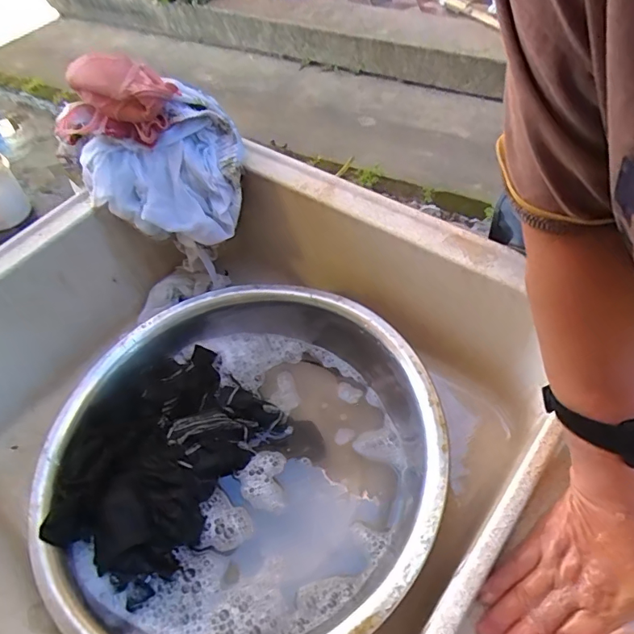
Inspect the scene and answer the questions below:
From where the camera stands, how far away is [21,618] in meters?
0.394

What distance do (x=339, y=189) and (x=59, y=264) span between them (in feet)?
1.135

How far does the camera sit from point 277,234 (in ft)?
2.132

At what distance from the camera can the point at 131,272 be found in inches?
25.95

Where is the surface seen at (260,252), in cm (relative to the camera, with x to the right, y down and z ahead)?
(-8.3, -9.5, 69.6)

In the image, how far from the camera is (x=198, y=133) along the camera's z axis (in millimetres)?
573

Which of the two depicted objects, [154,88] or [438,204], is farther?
[438,204]

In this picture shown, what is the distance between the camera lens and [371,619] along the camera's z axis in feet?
1.229

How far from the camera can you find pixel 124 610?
44.6 cm

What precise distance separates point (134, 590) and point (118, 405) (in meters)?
0.196

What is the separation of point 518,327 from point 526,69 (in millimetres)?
304

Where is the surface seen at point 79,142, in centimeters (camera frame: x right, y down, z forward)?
(-29.1, -21.4, 58.1)

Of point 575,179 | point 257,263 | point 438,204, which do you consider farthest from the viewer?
point 438,204

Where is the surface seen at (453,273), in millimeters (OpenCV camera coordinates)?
(140, -45, 487)

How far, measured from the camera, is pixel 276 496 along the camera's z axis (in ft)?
1.693

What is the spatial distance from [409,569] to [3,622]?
326 mm

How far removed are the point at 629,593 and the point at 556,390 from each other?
0.488 ft

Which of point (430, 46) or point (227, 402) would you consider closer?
point (227, 402)

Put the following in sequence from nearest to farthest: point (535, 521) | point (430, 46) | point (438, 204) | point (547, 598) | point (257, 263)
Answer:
point (547, 598), point (535, 521), point (257, 263), point (438, 204), point (430, 46)

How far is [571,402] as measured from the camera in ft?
1.079

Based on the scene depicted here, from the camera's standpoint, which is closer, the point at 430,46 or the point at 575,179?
the point at 575,179

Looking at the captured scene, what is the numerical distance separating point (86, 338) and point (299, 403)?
310 mm

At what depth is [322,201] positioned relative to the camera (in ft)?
1.799
